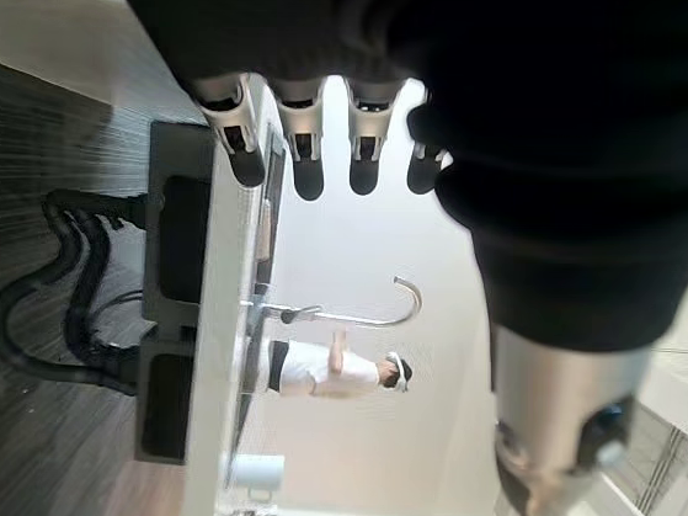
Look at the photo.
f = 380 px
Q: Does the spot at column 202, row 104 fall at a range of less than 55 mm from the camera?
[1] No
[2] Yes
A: 1
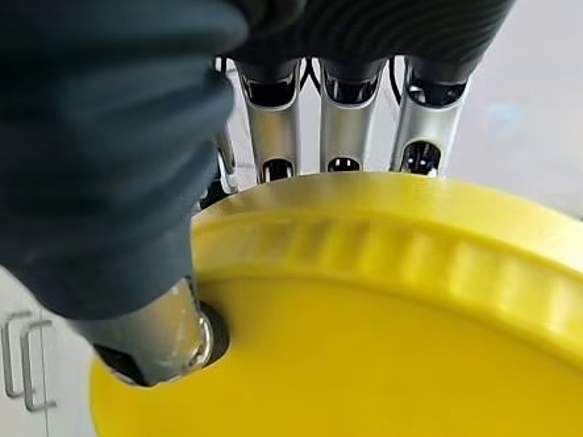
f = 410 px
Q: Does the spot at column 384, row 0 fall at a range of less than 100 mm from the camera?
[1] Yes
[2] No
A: 1
